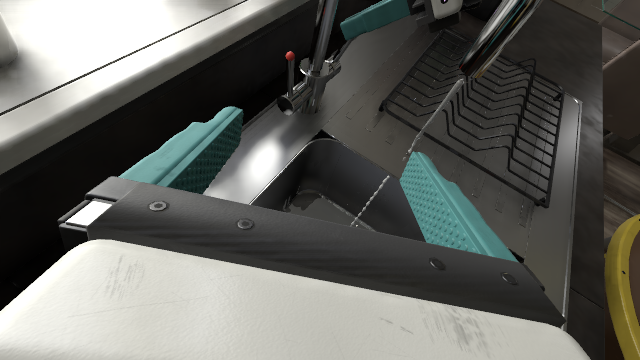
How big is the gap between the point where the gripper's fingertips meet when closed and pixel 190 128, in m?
0.08

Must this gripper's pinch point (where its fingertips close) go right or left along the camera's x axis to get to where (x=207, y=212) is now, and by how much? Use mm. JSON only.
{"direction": "left", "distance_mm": 32}

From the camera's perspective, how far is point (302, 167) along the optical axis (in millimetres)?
481

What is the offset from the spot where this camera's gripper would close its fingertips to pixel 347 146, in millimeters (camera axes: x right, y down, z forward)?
(40, -32, 261)

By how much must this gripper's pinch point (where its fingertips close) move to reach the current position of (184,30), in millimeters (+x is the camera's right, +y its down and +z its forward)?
(-148, -138, 114)

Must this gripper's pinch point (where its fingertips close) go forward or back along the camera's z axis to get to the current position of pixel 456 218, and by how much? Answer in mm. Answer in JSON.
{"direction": "back", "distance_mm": 64}

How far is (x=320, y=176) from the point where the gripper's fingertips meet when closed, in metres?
0.35

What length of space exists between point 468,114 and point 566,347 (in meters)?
0.57

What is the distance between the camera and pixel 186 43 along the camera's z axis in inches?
11.31

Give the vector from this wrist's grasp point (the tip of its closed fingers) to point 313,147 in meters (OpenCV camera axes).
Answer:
(-0.014, -0.031, 0.266)

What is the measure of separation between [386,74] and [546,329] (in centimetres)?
56.4

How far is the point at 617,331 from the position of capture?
0.41 m

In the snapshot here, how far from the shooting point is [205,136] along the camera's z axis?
0.13 meters

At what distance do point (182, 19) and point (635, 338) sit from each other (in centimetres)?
71.4

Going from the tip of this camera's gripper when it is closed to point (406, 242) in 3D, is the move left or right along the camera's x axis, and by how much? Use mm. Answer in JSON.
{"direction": "right", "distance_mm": 20}

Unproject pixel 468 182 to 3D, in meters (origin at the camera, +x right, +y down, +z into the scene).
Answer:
(0.242, 0.004, 0.456)

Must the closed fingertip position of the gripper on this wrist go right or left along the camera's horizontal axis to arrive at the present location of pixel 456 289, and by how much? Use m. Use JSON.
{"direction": "right", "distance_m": 0.029}

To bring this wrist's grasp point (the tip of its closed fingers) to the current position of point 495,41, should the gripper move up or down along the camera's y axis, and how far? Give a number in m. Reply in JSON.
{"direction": "up", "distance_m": 0.080}

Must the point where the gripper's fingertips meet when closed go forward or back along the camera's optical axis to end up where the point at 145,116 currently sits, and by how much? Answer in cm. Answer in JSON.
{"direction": "forward", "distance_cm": 11.9}

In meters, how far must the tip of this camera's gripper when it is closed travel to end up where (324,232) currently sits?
0.12
